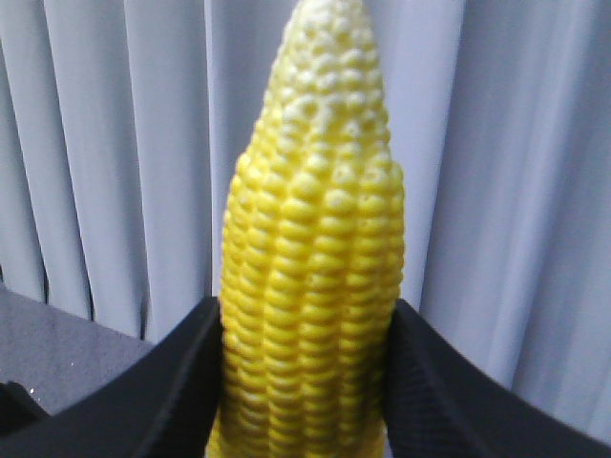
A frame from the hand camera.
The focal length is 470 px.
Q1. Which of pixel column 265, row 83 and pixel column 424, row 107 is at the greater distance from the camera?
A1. Pixel column 265, row 83.

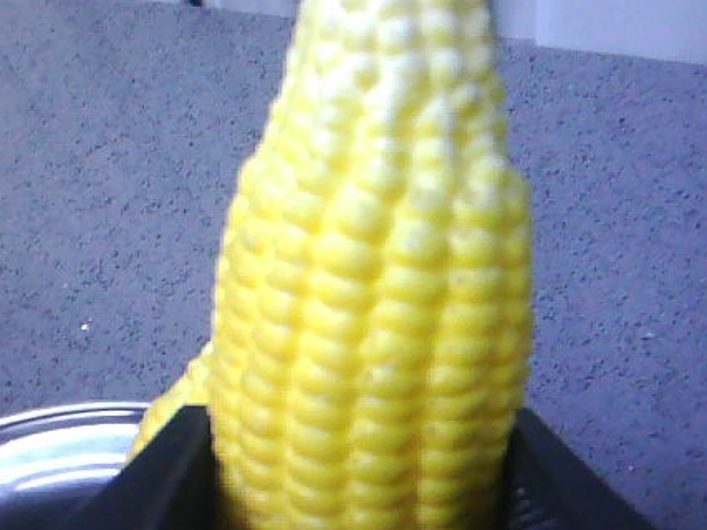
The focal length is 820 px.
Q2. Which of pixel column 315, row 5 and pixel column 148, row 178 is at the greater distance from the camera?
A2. Pixel column 148, row 178.

